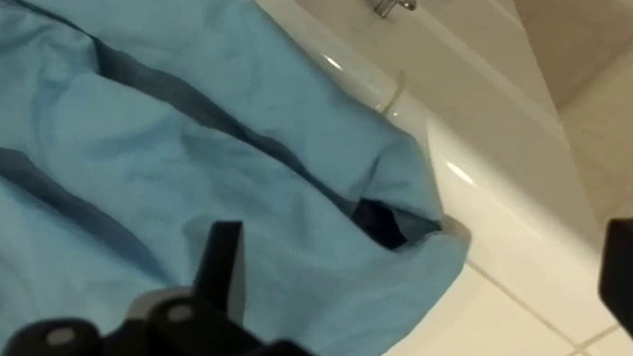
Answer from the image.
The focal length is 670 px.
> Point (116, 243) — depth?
29.5 cm.
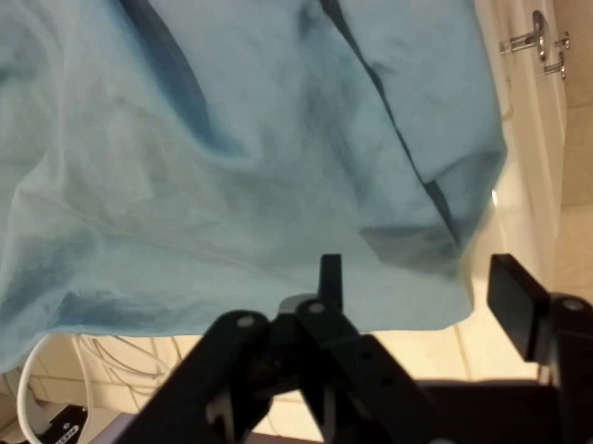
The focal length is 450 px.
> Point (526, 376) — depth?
21.9 cm.
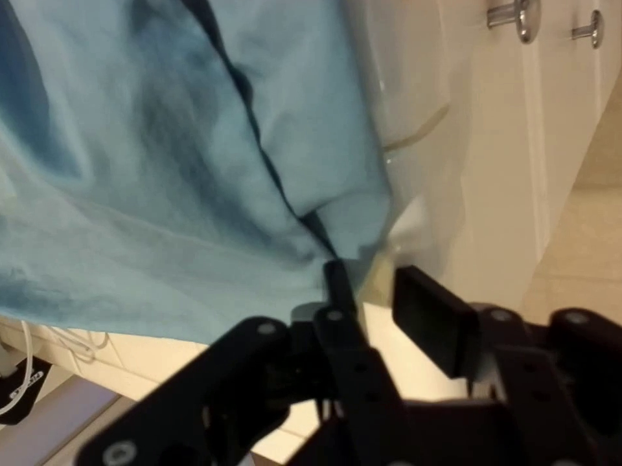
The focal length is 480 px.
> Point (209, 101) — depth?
14.4 cm.
